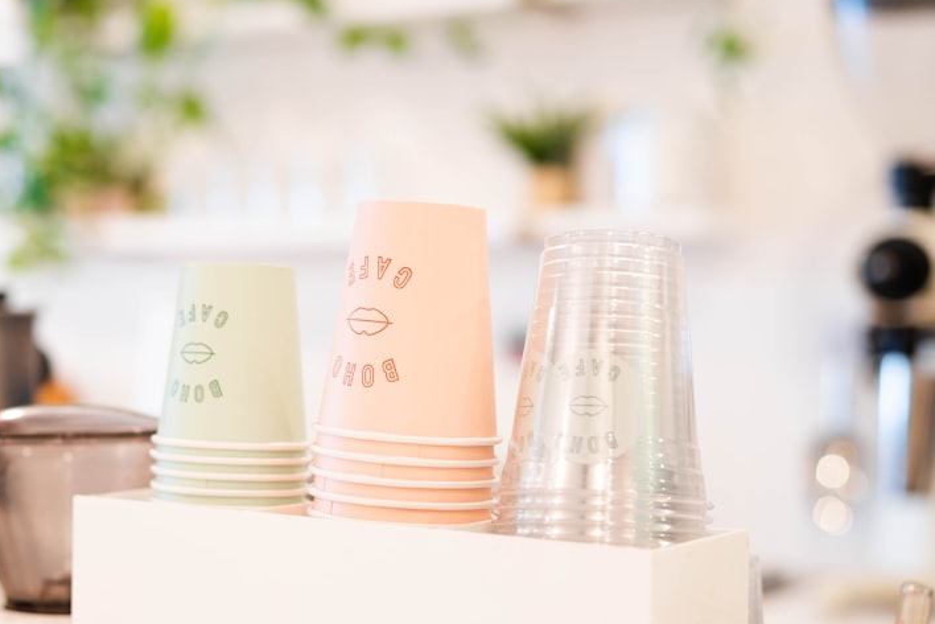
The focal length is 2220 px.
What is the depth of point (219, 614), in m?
1.072
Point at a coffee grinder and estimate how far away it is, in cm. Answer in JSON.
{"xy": [34, 578], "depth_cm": 126.7}
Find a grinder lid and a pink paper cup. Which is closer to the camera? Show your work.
Grinder lid: pixel (58, 423), depth ≈ 125.7 cm
Pink paper cup: pixel (414, 325), depth ≈ 105.9 cm
Comparison: 105.9 < 125.7
Closer: pink paper cup
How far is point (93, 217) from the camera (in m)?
3.591
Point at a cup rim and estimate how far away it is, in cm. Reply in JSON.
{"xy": [402, 459], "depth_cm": 105.0}
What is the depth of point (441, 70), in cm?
331.8
